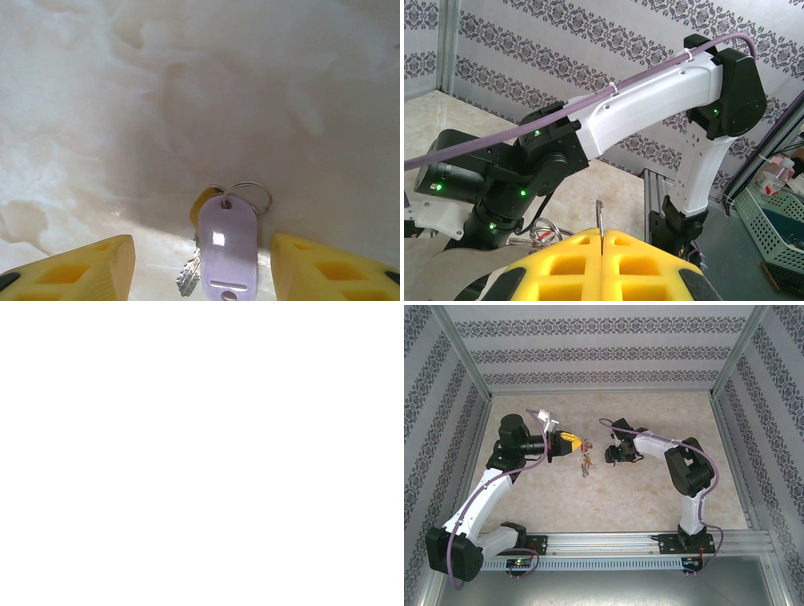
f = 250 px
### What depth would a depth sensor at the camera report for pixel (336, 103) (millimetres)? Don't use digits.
Seventy-nine millimetres.

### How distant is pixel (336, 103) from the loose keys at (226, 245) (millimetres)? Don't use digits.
Sixty-three millimetres.

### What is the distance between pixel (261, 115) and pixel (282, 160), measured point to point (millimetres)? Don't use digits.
Eighteen millimetres.

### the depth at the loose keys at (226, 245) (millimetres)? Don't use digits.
Ninety-two millimetres.

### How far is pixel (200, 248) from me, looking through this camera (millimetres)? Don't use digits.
One hundred two millimetres.

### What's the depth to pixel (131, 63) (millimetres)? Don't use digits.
Ninety-four millimetres.

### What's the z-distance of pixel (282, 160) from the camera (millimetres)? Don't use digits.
Eighty-seven millimetres.

